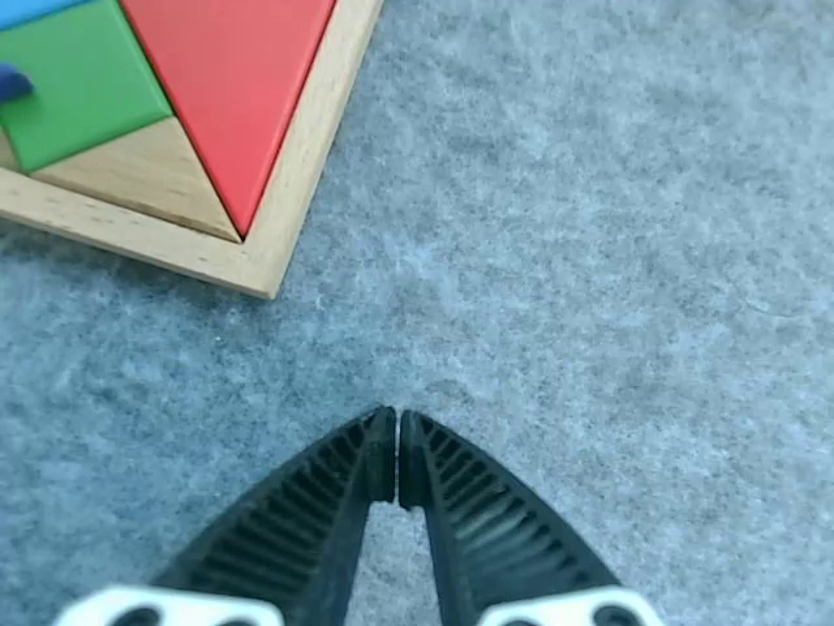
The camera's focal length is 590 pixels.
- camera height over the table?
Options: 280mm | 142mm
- 142mm
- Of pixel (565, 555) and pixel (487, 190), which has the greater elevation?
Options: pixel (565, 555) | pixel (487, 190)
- pixel (565, 555)
